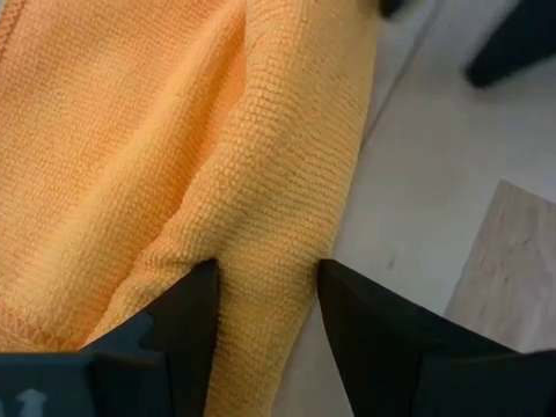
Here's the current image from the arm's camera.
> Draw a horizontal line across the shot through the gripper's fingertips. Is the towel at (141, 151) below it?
No.
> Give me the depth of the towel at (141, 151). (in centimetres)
Approx. 11 cm.
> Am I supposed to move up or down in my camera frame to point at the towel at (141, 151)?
Up.
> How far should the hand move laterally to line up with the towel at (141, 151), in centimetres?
4 cm to the left.
